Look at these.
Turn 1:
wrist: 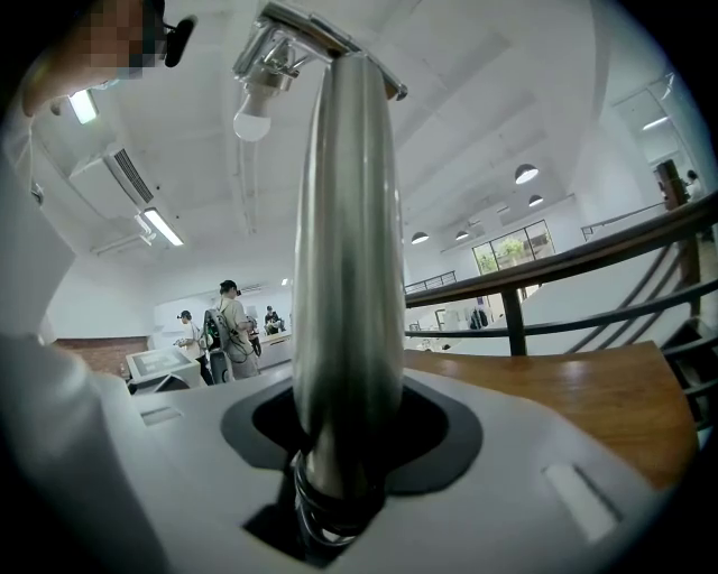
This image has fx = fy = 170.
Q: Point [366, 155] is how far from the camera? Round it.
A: Maybe 0.07m.
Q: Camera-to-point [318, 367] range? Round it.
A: Its depth is about 0.06m.
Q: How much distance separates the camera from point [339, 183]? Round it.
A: Somewhere near 0.07m.
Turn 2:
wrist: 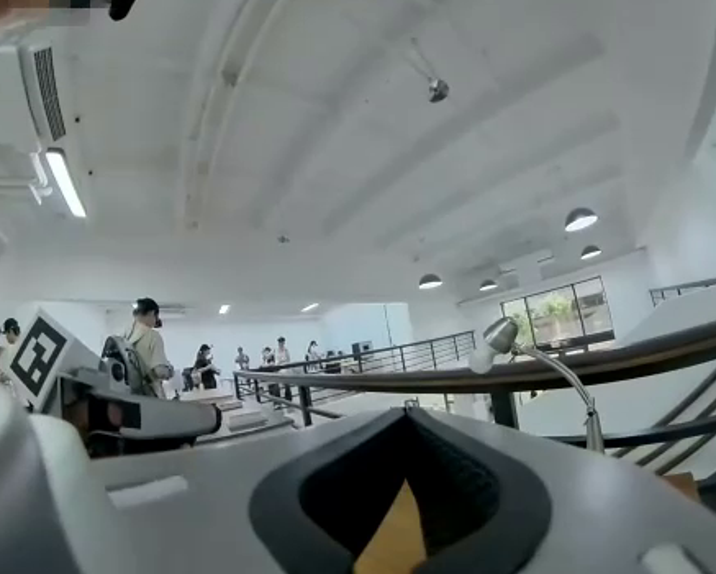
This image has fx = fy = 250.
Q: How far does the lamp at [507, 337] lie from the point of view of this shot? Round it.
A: 0.36m or so.
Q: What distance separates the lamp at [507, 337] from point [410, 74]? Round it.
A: About 2.76m.
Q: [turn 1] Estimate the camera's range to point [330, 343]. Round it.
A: I'd say 0.06m.
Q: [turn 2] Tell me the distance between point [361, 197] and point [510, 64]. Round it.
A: ~2.86m
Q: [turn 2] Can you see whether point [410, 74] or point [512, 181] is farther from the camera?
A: The more distant is point [512, 181].
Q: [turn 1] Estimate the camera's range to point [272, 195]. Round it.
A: Close to 2.96m.
